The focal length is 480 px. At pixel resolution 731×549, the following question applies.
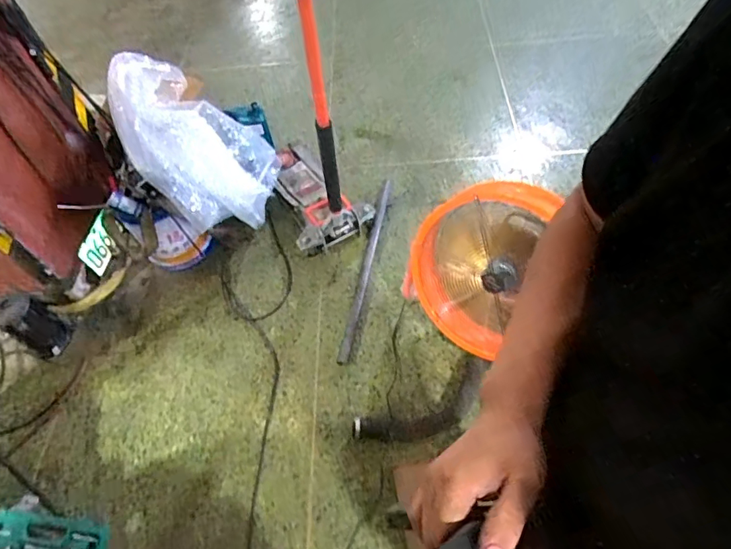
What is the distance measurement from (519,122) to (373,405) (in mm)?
1554

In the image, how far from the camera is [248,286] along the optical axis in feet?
5.847

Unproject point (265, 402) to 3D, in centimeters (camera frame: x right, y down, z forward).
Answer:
(-32.3, 41.3, 155.9)

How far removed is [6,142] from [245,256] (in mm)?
797

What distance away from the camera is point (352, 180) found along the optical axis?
1993 millimetres

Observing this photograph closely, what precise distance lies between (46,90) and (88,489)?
1199mm

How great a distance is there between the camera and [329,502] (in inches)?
53.65

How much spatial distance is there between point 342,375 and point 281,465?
325mm

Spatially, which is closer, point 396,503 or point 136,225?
point 396,503

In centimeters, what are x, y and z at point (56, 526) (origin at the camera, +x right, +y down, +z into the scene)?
(-58.4, 47.6, 91.3)

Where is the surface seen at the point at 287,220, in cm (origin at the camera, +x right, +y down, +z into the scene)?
(-30.0, -20.8, 186.4)

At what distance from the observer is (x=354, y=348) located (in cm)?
162.3

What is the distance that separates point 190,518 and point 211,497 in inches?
2.97

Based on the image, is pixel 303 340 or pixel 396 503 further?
pixel 303 340

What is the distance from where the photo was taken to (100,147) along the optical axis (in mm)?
1688

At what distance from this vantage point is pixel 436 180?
81.22 inches

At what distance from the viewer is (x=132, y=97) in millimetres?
1632

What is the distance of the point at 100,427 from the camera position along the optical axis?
1507mm

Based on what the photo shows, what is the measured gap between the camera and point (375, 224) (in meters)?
1.916

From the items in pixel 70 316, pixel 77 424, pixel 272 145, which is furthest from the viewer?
pixel 272 145

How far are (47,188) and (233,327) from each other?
722mm

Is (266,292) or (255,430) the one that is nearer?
(255,430)

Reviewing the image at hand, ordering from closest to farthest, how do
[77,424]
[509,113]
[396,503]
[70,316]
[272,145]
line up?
[396,503], [77,424], [70,316], [272,145], [509,113]
